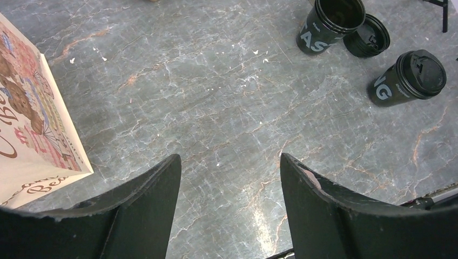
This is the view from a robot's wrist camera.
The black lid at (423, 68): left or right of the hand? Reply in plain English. Right, I think.
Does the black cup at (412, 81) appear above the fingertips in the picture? Yes.
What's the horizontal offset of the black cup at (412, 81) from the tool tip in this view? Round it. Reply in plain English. From here, 12 inches right.
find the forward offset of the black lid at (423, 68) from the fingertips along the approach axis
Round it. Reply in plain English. About 10 inches, forward only.
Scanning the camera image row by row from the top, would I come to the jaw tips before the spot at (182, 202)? Yes.
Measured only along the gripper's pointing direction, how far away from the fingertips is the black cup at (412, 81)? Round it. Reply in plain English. 9 inches more.
